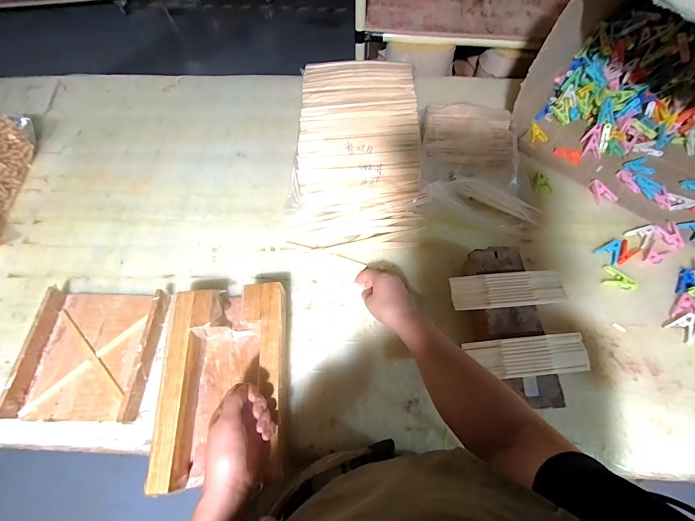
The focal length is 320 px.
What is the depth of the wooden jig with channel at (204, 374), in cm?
48.7
